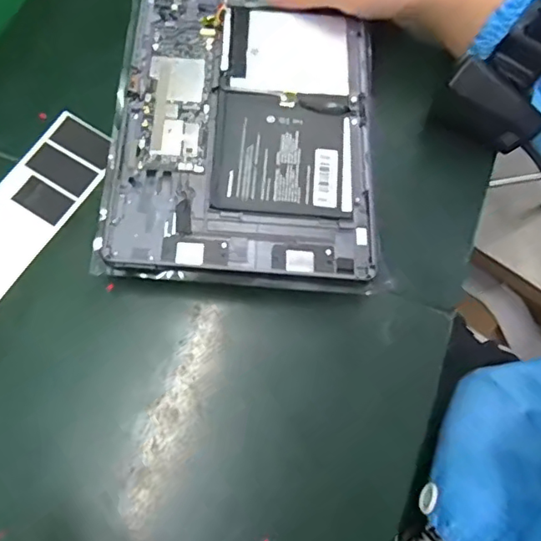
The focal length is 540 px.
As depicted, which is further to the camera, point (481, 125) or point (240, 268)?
point (481, 125)

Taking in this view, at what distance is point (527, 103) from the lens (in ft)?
1.305

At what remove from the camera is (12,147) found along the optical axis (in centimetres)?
36.9

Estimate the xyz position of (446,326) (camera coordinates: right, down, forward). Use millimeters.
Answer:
(109, 36, 363)

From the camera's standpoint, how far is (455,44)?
1.367ft

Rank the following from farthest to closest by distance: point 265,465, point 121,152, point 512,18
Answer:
point 512,18 → point 121,152 → point 265,465

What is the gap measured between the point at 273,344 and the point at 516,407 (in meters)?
0.171

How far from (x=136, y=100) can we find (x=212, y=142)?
6.3 cm

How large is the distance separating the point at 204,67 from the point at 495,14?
0.197 m

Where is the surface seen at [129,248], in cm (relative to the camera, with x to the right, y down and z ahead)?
(-8.7, -1.4, 32.1)

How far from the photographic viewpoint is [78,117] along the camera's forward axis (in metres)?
0.385

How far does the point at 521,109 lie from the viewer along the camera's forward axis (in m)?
0.398

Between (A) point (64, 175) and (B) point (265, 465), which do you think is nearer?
(B) point (265, 465)

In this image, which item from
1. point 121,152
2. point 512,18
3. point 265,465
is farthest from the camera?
point 512,18

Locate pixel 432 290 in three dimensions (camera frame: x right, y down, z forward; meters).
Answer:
(0.102, 0.014, 0.368)

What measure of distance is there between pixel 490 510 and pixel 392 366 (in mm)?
96

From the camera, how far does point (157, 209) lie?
1.108 feet

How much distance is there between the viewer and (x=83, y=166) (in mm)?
371

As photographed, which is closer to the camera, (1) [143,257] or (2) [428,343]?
(1) [143,257]

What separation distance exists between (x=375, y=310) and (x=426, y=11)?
0.721ft

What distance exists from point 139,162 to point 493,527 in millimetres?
302

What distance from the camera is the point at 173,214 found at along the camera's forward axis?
33.8 cm

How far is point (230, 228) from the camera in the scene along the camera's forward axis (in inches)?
13.37
